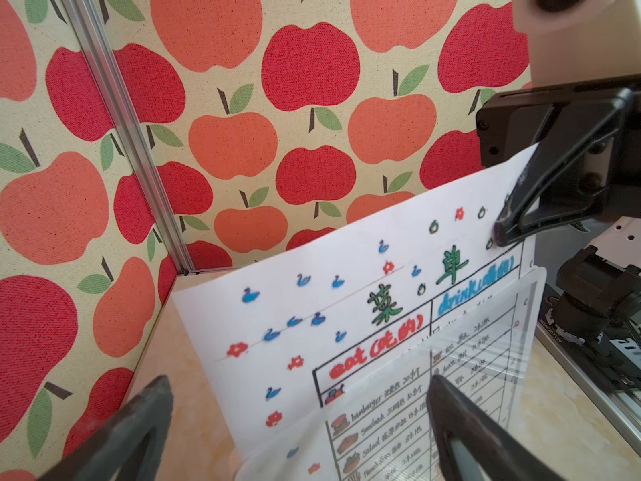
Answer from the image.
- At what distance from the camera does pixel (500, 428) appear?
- 0.073m
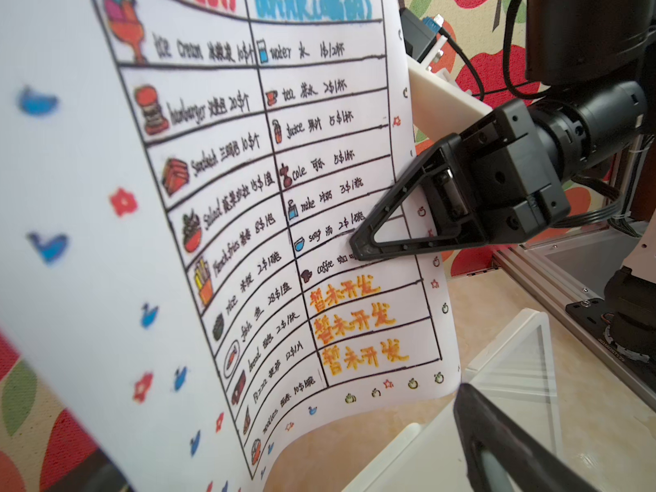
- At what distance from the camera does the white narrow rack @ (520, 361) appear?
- 0.227m
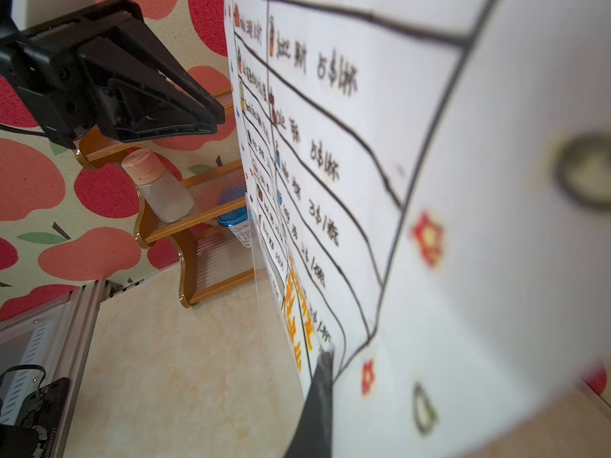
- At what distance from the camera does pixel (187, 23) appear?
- 0.431m
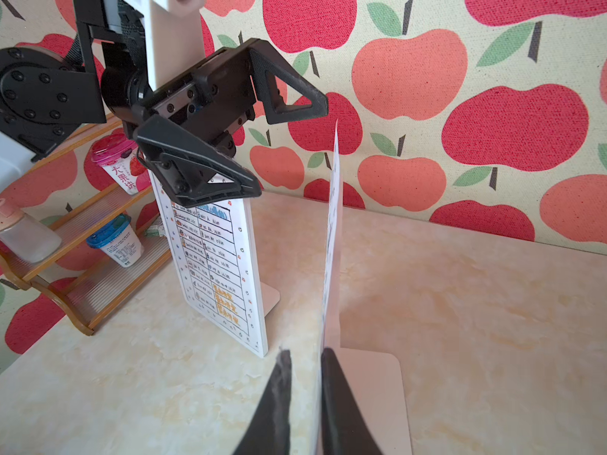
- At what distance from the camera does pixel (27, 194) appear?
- 0.555m
